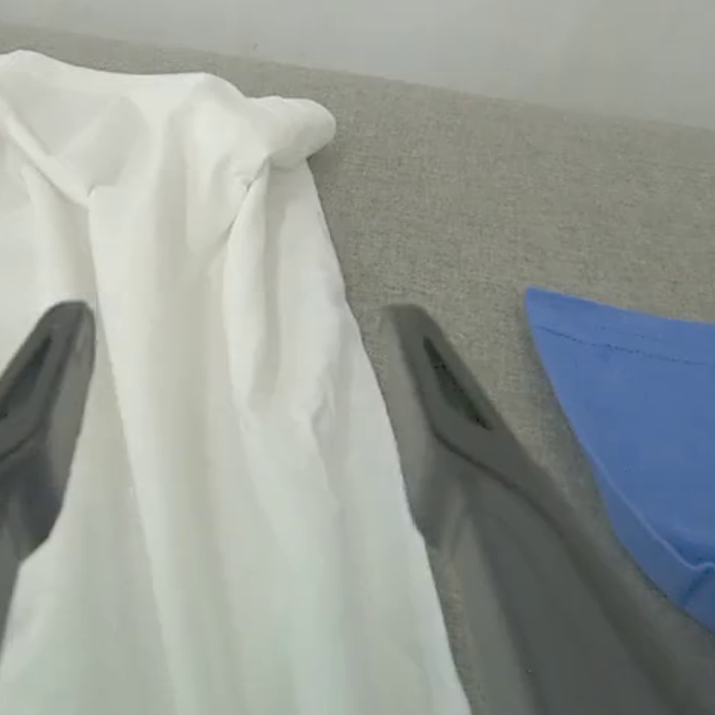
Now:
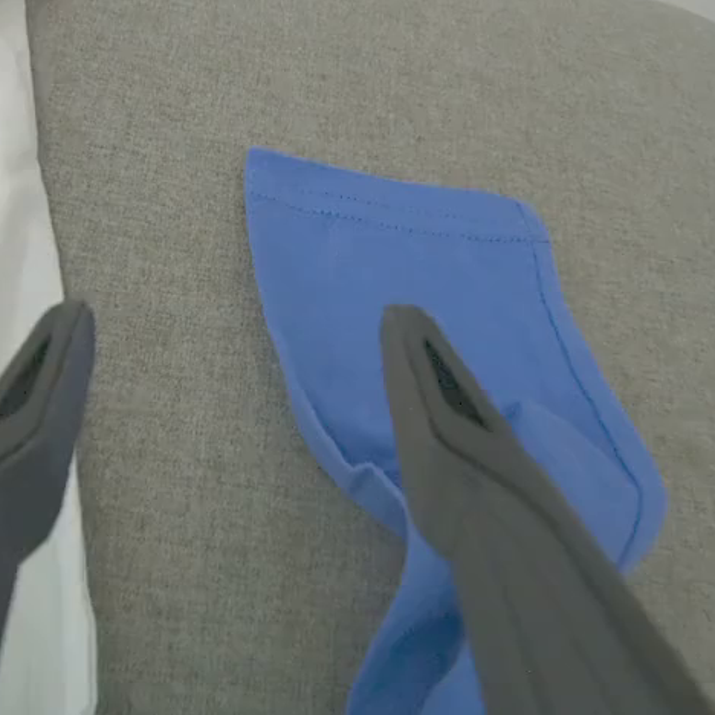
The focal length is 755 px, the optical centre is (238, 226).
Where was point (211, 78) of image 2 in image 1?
[475, 232]
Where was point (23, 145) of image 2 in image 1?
[338, 285]
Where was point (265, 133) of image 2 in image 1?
[532, 277]
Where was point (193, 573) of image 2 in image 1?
hidden
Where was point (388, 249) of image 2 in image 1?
[669, 378]
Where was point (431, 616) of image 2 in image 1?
out of view
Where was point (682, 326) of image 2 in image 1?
out of view
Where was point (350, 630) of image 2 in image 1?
out of view
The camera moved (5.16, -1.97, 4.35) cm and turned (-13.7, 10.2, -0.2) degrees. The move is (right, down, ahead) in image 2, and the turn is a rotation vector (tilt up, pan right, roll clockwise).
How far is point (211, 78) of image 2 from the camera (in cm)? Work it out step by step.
Match in image 1: (475, 232)
Lens distortion: small
Without the rotation = (475, 232) rotated by (13.7, -10.2, 0.2) degrees = (338, 52)
Shift in x = 338 - 211 = 127 px
Pixels from centre = 338 - 238 = 100 px
Depth = (focal length · move right - pixels from centre · move ahead) / shift = (755 · 5.16 - 100 · 4.35) / 127 = (3895.8 - 435) / 127 = 3460.8 / 127 = 27.3 cm
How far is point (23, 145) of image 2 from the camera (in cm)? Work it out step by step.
Match in image 1: (338, 285)
Lens distortion: small
Without the rotation = (338, 285) rotated by (13.7, -10.2, 0.2) degrees = (203, 103)
Shift in x = 203 - 23 = 180 px
Pixels from centre = 203 - 238 = -35 px
Depth = (focal length · move right - pixels from centre · move ahead) / shift = (755 · 5.16 - (-35) · 4.35) / 180 = (3895.8 - (-152.25)) / 180 = 4048.05 / 180 = 22.5 cm
